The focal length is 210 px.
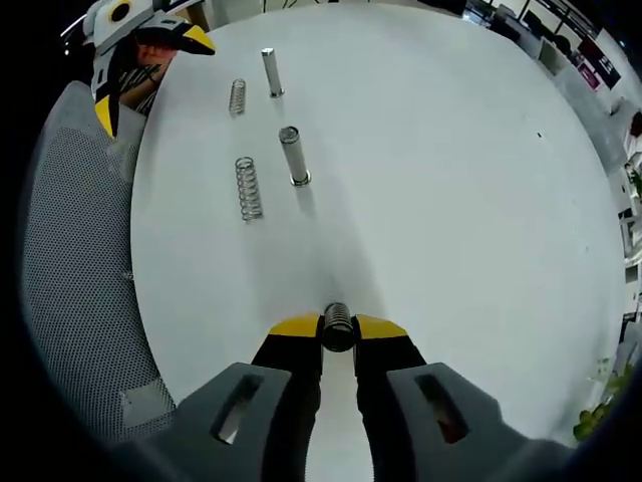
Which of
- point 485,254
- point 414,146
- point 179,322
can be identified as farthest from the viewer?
point 414,146

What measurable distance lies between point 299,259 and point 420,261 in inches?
3.54

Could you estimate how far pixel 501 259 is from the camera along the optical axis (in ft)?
0.494

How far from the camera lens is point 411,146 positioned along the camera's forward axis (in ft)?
0.596

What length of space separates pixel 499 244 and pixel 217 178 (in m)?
0.268

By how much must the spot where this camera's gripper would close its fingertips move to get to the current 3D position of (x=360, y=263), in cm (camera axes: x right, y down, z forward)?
(1.8, -4.0, 2.2)

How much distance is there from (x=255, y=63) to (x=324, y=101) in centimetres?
15.2

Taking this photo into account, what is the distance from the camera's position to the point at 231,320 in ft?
0.434

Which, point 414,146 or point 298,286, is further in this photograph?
point 414,146

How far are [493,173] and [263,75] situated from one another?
1.001 ft

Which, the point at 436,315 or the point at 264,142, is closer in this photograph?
the point at 436,315

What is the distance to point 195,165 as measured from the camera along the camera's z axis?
0.171 meters

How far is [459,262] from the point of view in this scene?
0.489 feet

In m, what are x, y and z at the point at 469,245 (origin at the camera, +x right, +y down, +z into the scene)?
(0.121, 0.012, 0.154)

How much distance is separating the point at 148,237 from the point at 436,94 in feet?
1.226

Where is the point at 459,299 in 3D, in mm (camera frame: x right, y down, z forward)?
(104, 54, 140)

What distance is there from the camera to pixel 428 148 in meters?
0.182

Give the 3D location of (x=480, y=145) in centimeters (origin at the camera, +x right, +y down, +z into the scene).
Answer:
(18.2, -10.4, 19.1)

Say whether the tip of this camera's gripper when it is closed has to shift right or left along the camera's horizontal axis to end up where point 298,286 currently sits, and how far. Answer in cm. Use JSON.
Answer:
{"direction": "left", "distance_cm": 2.5}

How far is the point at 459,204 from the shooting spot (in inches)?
6.50

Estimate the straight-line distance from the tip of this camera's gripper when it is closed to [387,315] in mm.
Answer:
39

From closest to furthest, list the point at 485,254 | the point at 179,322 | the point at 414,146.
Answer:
1. the point at 179,322
2. the point at 485,254
3. the point at 414,146

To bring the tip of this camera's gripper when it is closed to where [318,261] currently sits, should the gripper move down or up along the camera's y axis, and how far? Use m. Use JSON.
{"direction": "up", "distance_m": 0.041}

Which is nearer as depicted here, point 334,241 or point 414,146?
point 334,241

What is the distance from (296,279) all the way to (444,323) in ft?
0.386

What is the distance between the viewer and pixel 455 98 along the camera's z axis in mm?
217

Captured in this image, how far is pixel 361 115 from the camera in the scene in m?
0.191
